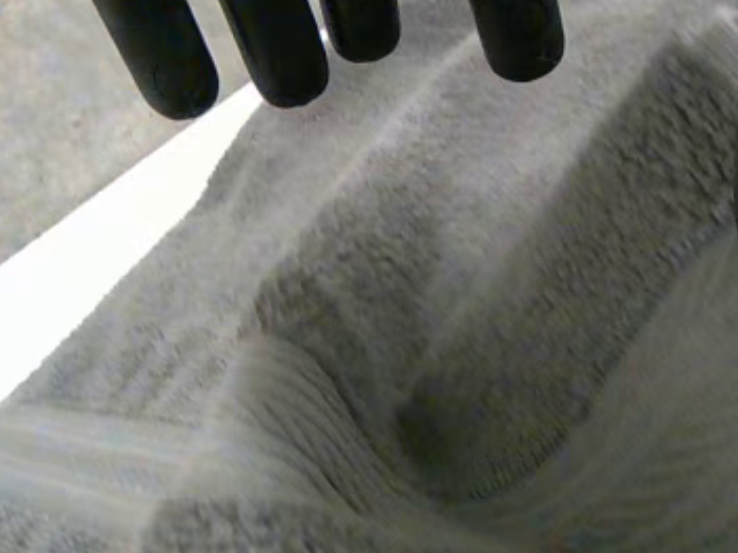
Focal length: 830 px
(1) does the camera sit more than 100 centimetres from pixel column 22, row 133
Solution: no
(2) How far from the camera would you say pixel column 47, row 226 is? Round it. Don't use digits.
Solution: sixty-four centimetres
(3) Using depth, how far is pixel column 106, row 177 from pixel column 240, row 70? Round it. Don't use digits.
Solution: thirteen centimetres
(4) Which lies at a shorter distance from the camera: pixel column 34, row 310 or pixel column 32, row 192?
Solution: pixel column 34, row 310
